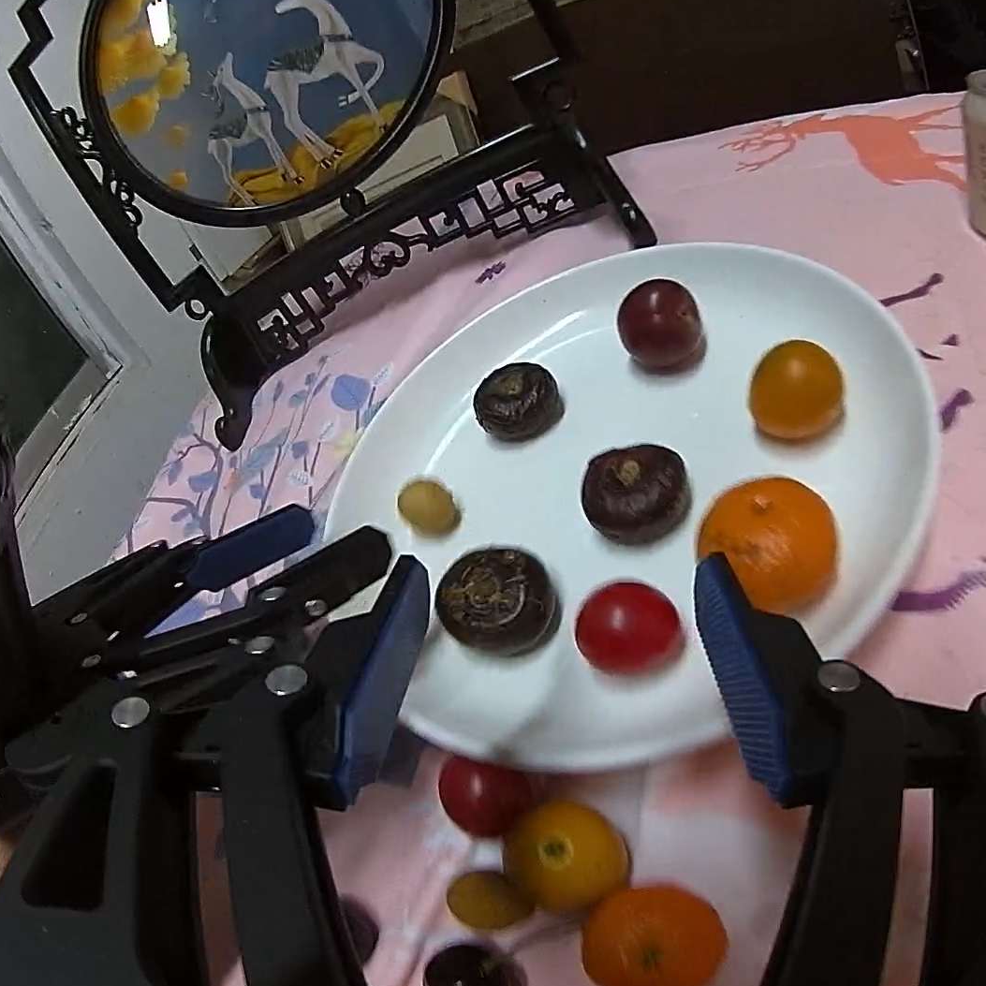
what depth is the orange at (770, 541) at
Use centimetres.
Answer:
Its depth is about 15.5 centimetres.
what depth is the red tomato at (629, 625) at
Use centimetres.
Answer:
Its depth is about 16.2 centimetres.
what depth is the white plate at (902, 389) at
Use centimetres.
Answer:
Its depth is about 18.5 centimetres.
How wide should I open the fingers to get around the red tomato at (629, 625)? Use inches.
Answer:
Something like 1.3 inches.
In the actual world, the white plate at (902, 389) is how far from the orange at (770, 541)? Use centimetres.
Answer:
~8.4 centimetres
